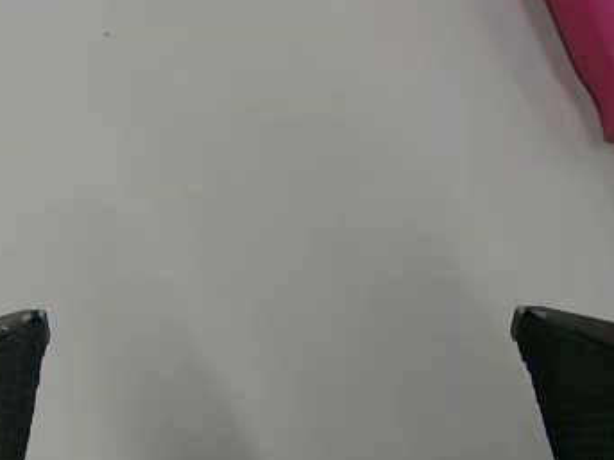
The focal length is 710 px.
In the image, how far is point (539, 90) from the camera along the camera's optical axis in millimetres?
249

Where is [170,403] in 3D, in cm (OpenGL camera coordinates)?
(-3.4, -4.4, -17.4)

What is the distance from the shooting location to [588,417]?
0.280 feet

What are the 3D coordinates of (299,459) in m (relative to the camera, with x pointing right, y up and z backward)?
(-0.002, -0.056, -0.171)

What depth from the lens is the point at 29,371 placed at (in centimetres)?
9.1

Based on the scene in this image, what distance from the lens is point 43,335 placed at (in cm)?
9.9

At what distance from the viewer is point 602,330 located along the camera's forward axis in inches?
3.48

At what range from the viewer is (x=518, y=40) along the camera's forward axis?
260mm

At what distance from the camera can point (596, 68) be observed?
0.25 meters

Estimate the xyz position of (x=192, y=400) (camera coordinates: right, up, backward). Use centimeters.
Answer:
(-2.9, -4.3, -17.5)

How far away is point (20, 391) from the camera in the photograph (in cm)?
8.7

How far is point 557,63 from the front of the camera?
0.26 meters
